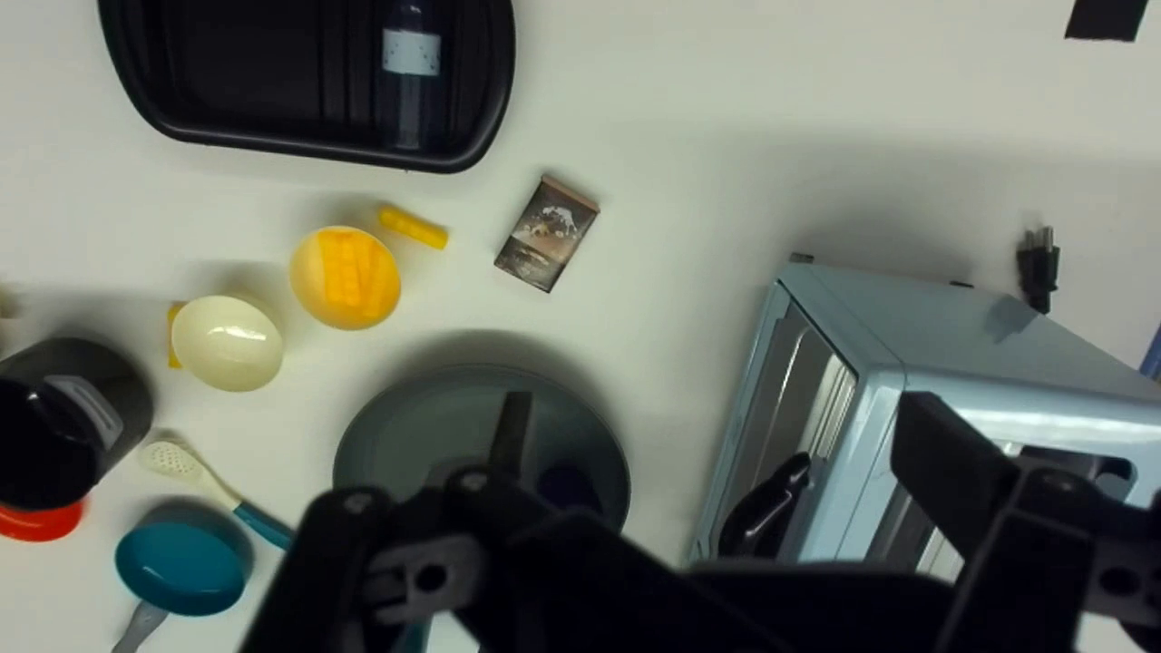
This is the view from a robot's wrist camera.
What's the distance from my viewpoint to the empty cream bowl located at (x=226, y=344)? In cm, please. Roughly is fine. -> 52
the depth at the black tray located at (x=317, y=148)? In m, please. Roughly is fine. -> 0.45
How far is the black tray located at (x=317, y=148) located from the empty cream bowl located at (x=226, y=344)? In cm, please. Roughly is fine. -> 18
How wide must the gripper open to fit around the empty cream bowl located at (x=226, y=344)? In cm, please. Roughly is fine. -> 8
